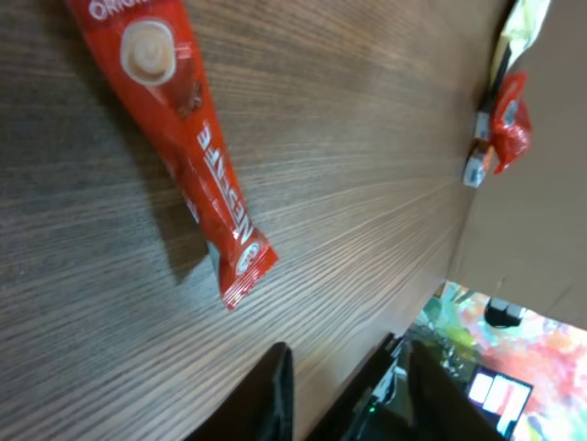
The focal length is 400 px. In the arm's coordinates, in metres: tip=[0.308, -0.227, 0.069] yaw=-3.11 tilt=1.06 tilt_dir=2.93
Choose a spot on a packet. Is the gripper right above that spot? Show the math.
Packet: pixel (136, 31)
Spot straight below the gripper: (123, 242)
Offset right in the picture ≈ 0.020 m
Offset up in the picture ≈ 0.061 m
Picture right, in the arm's axes = (cos(yaw), sin(yaw)) = (cos(-3.11), sin(-3.11)) = (-1.000, -0.032)
Picture up, in the arm's axes = (-sin(yaw), cos(yaw)) = (0.032, -1.000)
Move = offset right * picture right + offset up * picture up = 0.020 * (-1.000, -0.032) + 0.061 * (0.032, -1.000) = (-0.018, -0.062) m
New position = tip + move = (0.308, -0.227) + (-0.018, -0.062) = (0.290, -0.289) m
Distance to move = sqrt((-0.018)^2 + (-0.062)^2) = 0.065 m
Lined up (within 0.02 m)? 0.065 >= 0.02, so no
